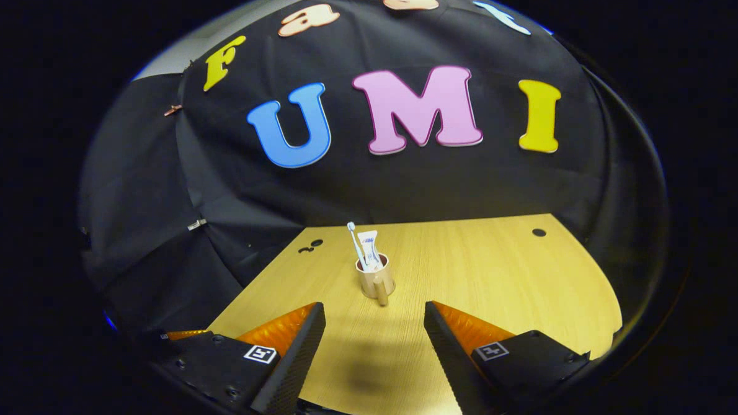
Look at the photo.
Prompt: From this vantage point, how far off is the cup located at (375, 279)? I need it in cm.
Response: 41.3 centimeters or so.

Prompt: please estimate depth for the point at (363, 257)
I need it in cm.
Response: Approximately 43.9 centimeters.

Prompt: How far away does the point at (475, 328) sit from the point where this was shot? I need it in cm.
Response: It's 8.6 centimeters away.

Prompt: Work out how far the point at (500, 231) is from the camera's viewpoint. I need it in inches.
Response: Approximately 23.6 inches.

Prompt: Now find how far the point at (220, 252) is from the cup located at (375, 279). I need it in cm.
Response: My estimate is 84.1 centimeters.

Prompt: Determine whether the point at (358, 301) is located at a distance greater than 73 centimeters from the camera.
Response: No

